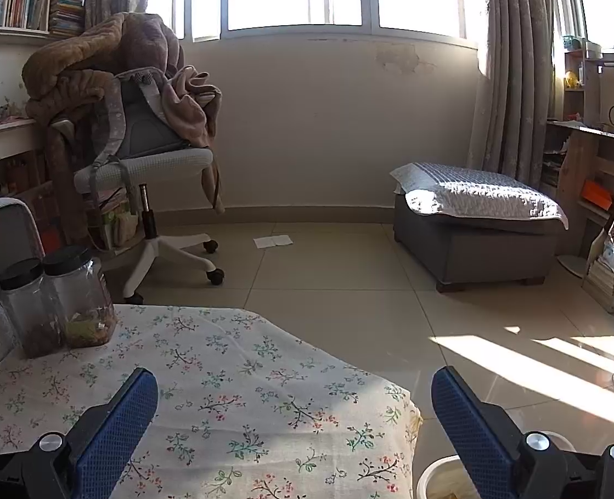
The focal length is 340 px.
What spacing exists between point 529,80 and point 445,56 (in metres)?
0.472

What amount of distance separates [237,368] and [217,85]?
1646mm

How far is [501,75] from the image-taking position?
1.317 metres

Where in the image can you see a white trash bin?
(431,490)

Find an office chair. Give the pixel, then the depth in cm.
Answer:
(147, 166), 93.6 cm

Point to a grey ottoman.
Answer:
[477, 226]

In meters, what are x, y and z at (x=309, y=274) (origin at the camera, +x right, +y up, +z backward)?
(0.008, -0.097, -1.297)

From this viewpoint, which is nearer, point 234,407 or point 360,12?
point 234,407

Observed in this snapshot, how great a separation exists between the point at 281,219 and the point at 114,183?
42.81 inches

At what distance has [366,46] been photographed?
60.22 inches

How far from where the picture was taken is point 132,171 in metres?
0.904

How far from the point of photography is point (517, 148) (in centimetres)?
145.5

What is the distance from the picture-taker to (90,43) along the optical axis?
0.859 m

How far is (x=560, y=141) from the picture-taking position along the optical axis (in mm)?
1334

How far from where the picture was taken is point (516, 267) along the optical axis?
1.127 m

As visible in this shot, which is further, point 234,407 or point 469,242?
point 469,242

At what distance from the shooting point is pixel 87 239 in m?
1.526

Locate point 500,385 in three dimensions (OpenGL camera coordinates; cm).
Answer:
(49.6, -33.4, -70.9)

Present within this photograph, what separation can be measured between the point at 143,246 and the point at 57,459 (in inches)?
51.26

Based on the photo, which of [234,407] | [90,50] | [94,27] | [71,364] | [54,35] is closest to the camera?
[234,407]
